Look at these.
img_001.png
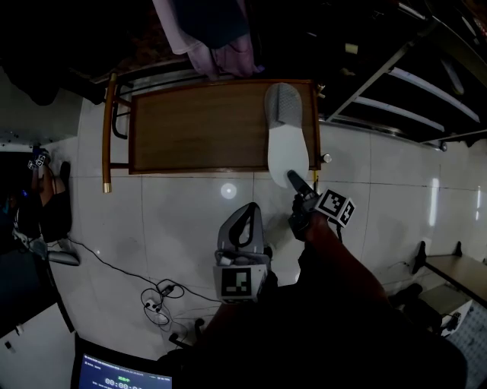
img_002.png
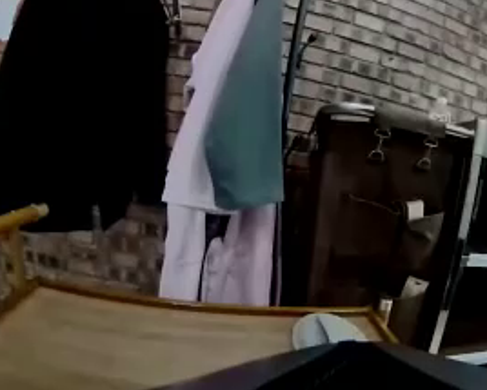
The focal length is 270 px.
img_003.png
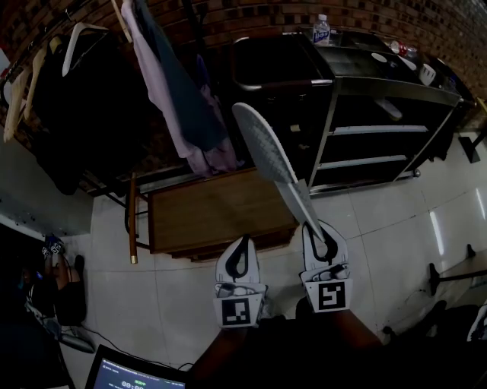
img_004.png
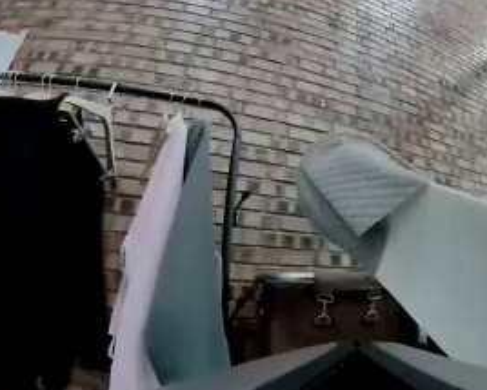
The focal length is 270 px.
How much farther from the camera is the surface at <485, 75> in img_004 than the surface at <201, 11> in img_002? 509 mm.
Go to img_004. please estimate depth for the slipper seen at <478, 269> About 135 mm.
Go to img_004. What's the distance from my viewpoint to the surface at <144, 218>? About 506 mm.
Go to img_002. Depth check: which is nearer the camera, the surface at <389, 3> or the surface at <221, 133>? The surface at <221, 133>.
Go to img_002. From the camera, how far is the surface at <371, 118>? About 459 mm.
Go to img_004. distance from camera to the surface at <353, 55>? About 1232 mm.
